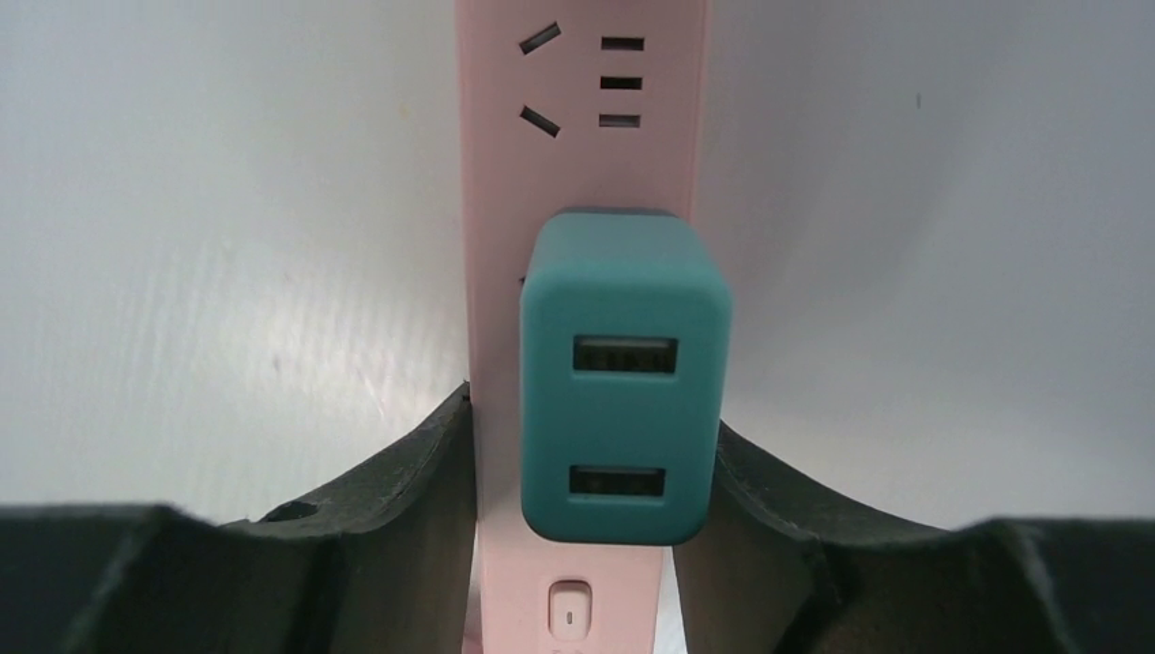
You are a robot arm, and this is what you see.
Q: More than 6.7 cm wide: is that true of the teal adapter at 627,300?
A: No.
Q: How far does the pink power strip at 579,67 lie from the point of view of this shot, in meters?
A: 0.100 m.
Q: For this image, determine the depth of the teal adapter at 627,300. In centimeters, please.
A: 7.8 cm.
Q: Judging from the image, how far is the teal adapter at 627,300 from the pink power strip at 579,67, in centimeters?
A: 4.7 cm.
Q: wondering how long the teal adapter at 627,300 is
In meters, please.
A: 0.054 m.
